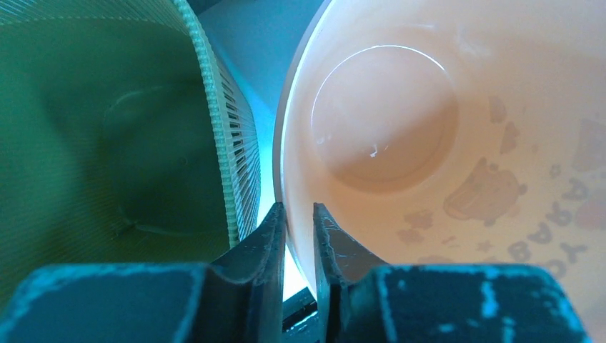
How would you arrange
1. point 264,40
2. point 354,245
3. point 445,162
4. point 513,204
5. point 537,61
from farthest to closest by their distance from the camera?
point 264,40 → point 445,162 → point 513,204 → point 537,61 → point 354,245

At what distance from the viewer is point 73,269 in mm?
34

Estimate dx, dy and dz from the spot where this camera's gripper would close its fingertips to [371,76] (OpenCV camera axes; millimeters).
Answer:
(52, -89, 78)

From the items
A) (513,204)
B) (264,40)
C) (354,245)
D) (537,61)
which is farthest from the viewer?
(264,40)

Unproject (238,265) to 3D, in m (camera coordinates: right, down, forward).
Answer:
(-0.016, 0.023, 0.076)

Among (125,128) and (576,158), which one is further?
(125,128)

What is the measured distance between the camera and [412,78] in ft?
0.75

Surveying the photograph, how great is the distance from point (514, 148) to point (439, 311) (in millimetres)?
236

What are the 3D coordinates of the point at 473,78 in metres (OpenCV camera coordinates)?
(0.121, -0.068, 0.219)

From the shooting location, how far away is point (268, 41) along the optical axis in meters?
0.39

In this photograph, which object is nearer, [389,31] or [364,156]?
[389,31]

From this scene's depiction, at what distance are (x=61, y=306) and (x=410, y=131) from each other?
241 mm

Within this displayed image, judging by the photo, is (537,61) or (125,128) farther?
(125,128)

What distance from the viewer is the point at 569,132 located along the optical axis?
0.20 m

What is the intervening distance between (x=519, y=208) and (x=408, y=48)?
140 millimetres

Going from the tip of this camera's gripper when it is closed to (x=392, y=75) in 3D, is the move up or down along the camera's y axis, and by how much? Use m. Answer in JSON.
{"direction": "up", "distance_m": 0.090}

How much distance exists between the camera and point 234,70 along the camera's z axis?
0.40m

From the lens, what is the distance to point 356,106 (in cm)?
23.4

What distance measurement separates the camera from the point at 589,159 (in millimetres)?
190

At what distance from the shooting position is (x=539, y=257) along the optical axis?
20.2 centimetres

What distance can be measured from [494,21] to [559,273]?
0.534 feet

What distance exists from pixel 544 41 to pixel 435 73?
0.214ft

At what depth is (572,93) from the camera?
0.610ft

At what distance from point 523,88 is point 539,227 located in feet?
0.31

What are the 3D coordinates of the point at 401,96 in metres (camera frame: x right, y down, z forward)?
(0.074, -0.058, 0.233)

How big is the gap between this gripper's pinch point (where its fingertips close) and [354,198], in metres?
0.10

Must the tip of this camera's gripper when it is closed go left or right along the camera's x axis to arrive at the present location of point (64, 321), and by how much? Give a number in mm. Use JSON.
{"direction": "left", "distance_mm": 22}
